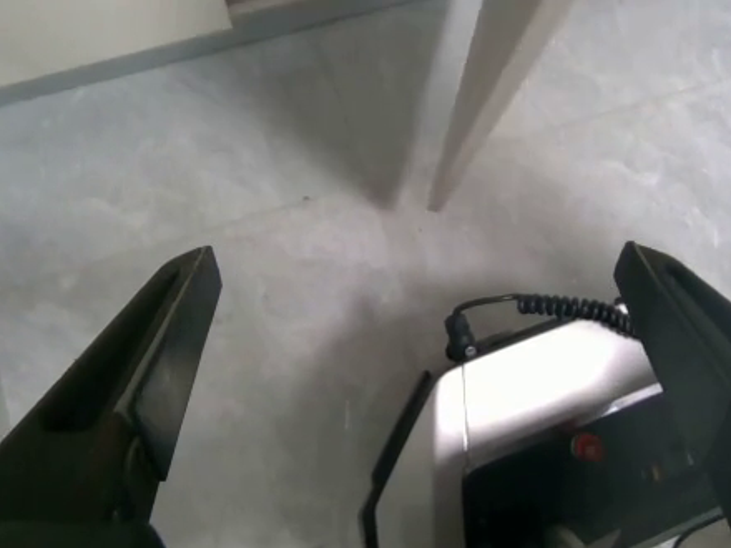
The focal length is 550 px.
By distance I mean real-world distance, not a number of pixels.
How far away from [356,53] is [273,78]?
125 millimetres

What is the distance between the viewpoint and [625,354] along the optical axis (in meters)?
0.533

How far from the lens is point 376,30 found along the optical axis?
2.616ft

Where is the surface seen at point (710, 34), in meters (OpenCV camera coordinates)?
(0.536, -0.374, 0.836)

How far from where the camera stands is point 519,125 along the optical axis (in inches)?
31.36

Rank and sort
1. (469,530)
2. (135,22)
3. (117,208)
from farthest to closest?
1. (117,208)
2. (135,22)
3. (469,530)

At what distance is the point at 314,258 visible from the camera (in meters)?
0.744

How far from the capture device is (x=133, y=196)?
73.6 cm

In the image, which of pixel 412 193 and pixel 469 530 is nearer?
pixel 469 530

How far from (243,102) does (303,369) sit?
37.9 cm

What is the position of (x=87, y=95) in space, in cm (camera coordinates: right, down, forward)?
(-37.9, -24.3, 74.9)

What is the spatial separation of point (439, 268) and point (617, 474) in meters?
0.352

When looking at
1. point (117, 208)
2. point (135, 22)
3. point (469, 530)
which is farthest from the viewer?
point (117, 208)

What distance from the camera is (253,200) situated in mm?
750

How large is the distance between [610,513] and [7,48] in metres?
0.757

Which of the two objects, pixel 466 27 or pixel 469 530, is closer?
pixel 469 530

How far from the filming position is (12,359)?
0.684 meters

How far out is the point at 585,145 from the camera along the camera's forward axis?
2.636ft

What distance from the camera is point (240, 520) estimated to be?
2.224ft

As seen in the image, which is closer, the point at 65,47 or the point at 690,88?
the point at 65,47

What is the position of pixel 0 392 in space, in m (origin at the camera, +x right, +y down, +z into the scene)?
(-0.451, 0.147, 0.672)

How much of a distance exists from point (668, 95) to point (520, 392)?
0.588 meters
